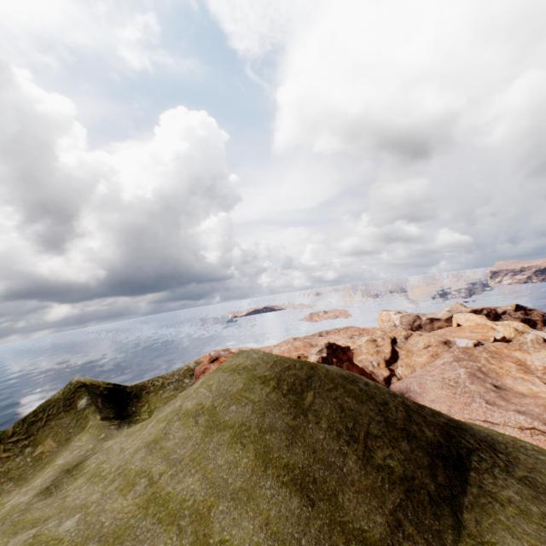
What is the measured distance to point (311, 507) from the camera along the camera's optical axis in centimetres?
887

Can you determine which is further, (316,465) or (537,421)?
(537,421)

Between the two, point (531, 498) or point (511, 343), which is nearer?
point (531, 498)

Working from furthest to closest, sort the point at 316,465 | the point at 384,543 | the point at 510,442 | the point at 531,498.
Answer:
1. the point at 510,442
2. the point at 531,498
3. the point at 316,465
4. the point at 384,543

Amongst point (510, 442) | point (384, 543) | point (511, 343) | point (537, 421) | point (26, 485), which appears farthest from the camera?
point (511, 343)

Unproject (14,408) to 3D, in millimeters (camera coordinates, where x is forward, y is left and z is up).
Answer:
(77000, 73030, -38139)

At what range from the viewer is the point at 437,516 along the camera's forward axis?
9.48m

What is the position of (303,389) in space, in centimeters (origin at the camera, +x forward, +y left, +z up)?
(1385, -154, -591)

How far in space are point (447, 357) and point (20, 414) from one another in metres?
100

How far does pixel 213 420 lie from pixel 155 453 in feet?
9.31

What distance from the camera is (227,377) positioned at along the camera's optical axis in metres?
15.0

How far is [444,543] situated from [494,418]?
22.3 meters

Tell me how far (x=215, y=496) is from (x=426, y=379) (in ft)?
123

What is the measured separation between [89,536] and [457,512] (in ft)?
41.8

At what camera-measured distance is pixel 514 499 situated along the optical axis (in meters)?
11.2

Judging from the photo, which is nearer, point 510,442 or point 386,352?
point 510,442

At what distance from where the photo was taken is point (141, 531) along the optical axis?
8.70 metres

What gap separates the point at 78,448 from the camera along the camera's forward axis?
20172 millimetres

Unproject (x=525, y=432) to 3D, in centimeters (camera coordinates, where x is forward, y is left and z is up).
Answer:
(2233, -2062, -1301)

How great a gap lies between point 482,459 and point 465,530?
5730 millimetres

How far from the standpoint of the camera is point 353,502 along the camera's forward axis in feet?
30.3

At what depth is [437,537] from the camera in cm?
880

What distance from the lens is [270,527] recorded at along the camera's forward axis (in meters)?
8.28
